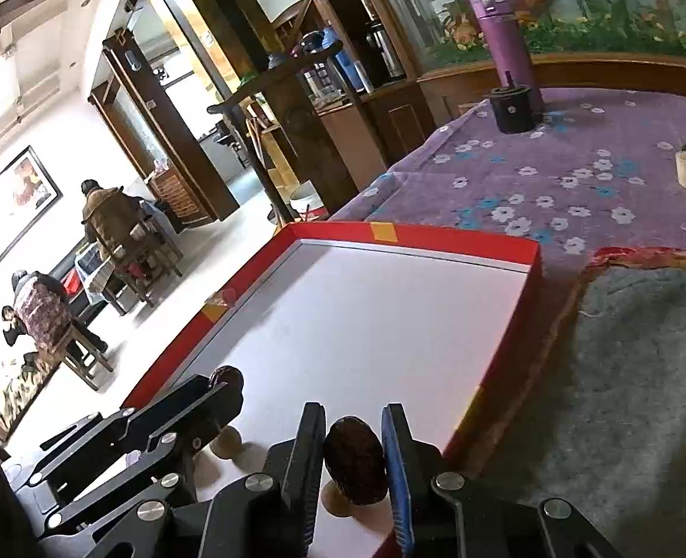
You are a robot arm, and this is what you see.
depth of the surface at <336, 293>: 0.295 m
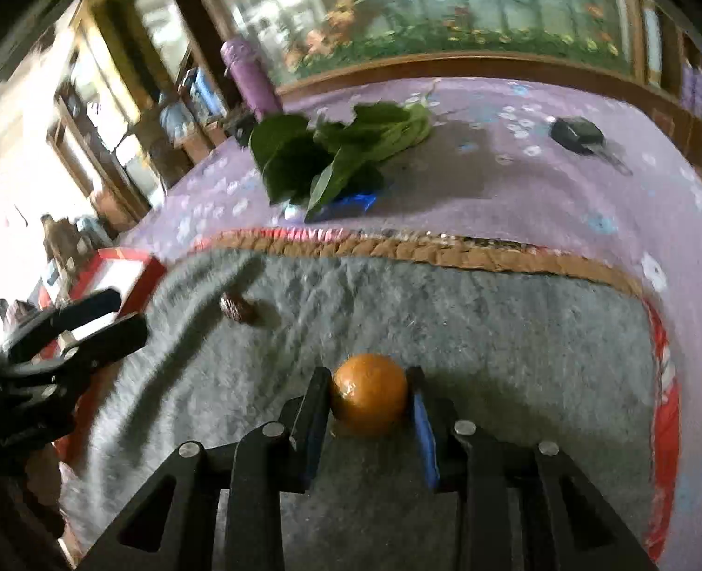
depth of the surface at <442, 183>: 0.208 m
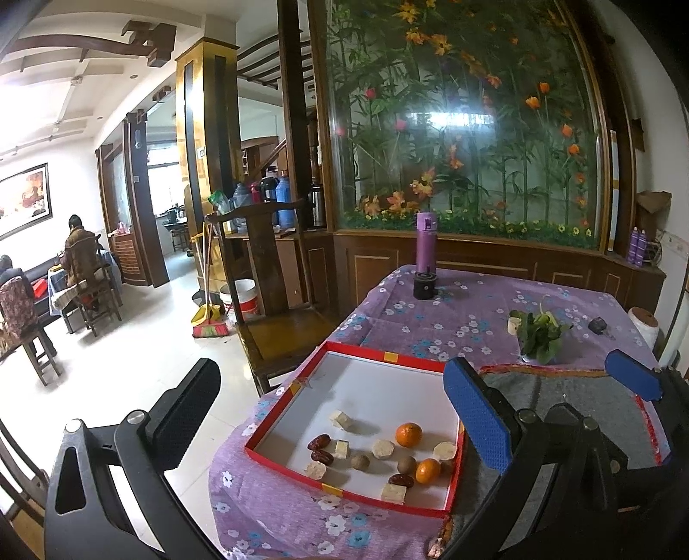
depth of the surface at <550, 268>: 1.161 m
